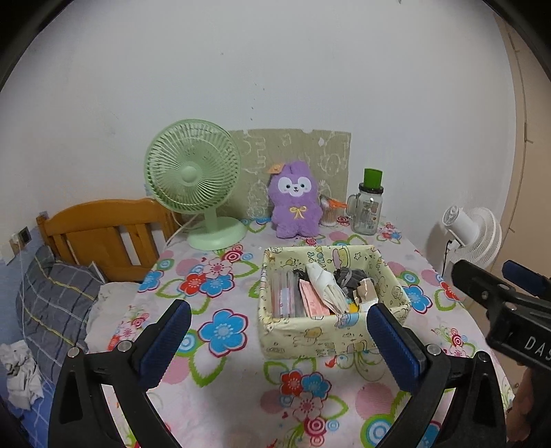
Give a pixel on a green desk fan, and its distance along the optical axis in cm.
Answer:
(196, 183), 39.9 cm

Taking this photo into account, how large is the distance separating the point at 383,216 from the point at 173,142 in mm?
692

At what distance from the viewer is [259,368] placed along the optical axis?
26.0cm

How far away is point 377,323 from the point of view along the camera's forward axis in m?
0.095

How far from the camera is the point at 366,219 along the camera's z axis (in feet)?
1.823

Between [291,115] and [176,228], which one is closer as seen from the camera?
[291,115]

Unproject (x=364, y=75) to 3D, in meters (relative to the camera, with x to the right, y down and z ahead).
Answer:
(0.269, -0.508, 0.464)

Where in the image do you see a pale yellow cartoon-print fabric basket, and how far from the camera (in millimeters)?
(331,336), 235 millimeters

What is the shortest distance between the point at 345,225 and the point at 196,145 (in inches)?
18.83

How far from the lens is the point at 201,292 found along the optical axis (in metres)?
0.395

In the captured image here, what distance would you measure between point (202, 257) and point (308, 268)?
28.4 cm

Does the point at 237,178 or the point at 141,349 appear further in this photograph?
the point at 237,178

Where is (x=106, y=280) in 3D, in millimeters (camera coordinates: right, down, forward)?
(-785, 180, 724)

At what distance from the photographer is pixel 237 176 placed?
444 mm

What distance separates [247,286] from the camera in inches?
16.29

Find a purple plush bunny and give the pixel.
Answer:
(294,203)

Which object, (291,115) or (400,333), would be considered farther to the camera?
(291,115)

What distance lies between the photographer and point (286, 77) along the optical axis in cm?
47.5

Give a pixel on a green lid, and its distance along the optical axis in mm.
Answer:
(373, 179), 508 mm

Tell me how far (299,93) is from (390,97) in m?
0.302

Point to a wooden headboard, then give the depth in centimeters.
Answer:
(103, 231), 63.9 centimeters

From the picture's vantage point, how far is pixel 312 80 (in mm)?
481
